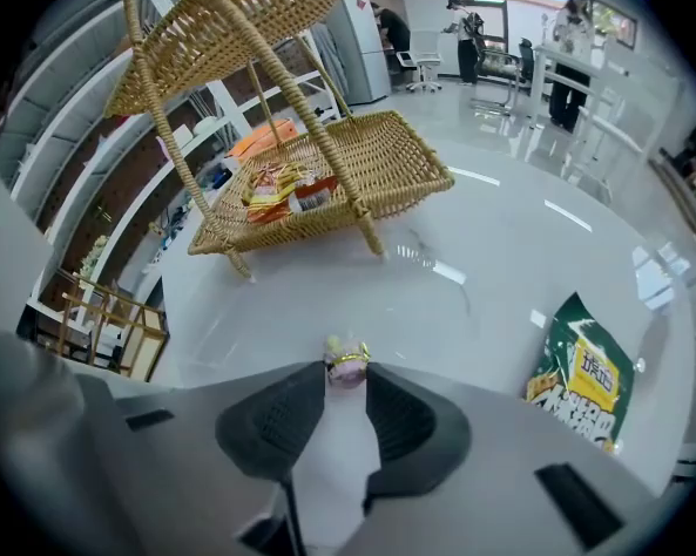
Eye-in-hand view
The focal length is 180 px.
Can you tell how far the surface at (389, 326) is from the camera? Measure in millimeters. Its depth is about 128 millimeters.
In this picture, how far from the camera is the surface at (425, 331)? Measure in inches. Looks like 4.7 inches.
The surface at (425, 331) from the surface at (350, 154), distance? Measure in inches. About 9.4 inches, straight-line.
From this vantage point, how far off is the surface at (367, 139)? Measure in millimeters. Depth: 222 millimeters.
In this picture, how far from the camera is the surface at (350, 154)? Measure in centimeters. Close to 21.6 centimeters.
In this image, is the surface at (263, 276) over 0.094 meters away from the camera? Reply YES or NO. YES.
